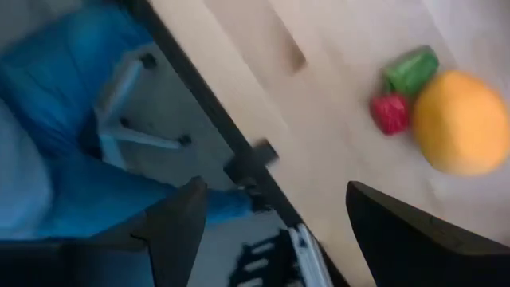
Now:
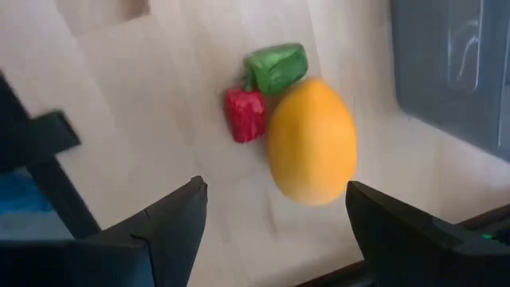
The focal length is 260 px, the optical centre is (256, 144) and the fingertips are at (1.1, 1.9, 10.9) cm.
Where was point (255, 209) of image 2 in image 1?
[414, 188]
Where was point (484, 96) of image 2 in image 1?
out of view
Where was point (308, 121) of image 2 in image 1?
[448, 108]
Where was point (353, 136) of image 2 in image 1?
[501, 111]
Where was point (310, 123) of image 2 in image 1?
[450, 109]
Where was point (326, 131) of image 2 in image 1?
[468, 113]
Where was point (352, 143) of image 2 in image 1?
[501, 117]
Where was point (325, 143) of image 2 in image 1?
[469, 122]
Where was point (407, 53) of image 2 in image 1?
out of view
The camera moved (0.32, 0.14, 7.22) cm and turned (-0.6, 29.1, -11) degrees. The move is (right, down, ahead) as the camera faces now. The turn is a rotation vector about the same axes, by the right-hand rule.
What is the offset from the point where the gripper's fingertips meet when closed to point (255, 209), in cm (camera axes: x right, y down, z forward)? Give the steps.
Match in image 1: (414, 188)
Lens distortion: small
With the camera's turn undone = (414, 188) rotated by (0.6, -29.1, 11) degrees = (257, 193)
Parallax in y = 193 - 209 = -16 px
Pixels from centre = 193 - 144 = 49 px
Depth = (focal length * move down - pixels from centre * move ahead) / parallax = (260 * 0.14 - 49 * 7.22) / (-16) = (36.4 - 353.78) / (-16) = -317.38 / (-16) = 19.8 cm
Right of the camera = (x - centre x) * depth / focal length = (255 - 256) * 19.8 / 260 = -0.1 cm
Down from the camera = (y - centre y) * depth / focal length = (209 - 144) * 19.8 / 260 = 5.0 cm
From the fingertips = (right, down, depth) - fingertips = (-0.1, 5.0, 19.8) - (1.1, 1.9, 10.9) = (-1.2, 3.1, 8.9) cm
Is that point where the fingertips would close? no
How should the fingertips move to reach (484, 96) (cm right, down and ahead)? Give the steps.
Match in image 1: out of view, so can't triangulate
Estimated depth ≈ 11.6 cm
Right of the camera = (x - centre x) * depth / focal length = (484 - 256) * 11.6 / 260 = 10.2 cm
Down from the camera = (y - centre y) * depth / focal length = (96 - 144) * 11.6 / 260 = -2.1 cm
From the fingertips = (right, down, depth) - fingertips = (10.2, -2.1, 11.6) - (1.1, 1.9, 10.9) = (9.1, -4.0, 0.7) cm
Is that point where the fingertips would close? no
